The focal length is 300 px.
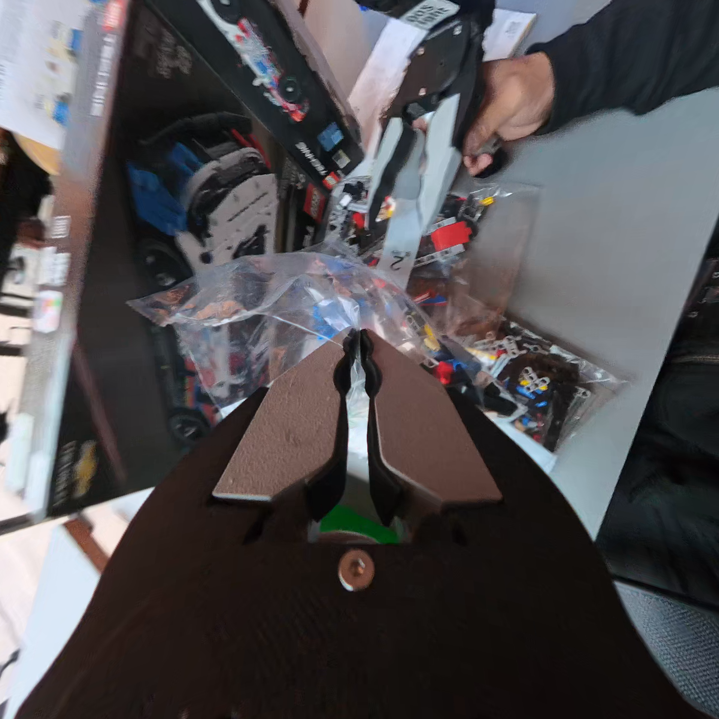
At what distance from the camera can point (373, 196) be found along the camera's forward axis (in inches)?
11.94

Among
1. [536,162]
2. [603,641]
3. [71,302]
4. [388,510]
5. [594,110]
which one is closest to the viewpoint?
[603,641]

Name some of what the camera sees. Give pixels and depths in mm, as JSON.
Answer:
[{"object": "large black Lego box", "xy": [155, 194], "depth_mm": 245}, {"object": "grey table", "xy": [603, 241], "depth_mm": 304}]

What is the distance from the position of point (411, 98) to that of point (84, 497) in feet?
1.41

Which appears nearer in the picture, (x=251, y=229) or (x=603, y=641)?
(x=603, y=641)

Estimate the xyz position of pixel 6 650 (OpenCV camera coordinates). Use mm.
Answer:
(-2561, 2115, 2191)

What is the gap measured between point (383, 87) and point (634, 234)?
1.222ft

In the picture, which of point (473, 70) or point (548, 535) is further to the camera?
point (473, 70)

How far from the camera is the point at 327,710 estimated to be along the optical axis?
1.46 inches

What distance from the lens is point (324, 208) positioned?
0.43m

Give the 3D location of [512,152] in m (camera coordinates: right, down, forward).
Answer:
(0.176, -0.238, 0.346)

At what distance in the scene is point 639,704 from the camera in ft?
0.13

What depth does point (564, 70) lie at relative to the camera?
26.2 centimetres

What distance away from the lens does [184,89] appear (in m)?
0.25

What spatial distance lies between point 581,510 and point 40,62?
69.4cm

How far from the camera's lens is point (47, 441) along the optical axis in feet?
0.70

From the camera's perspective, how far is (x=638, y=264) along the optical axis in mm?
291

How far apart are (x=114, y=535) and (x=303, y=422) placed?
774 millimetres
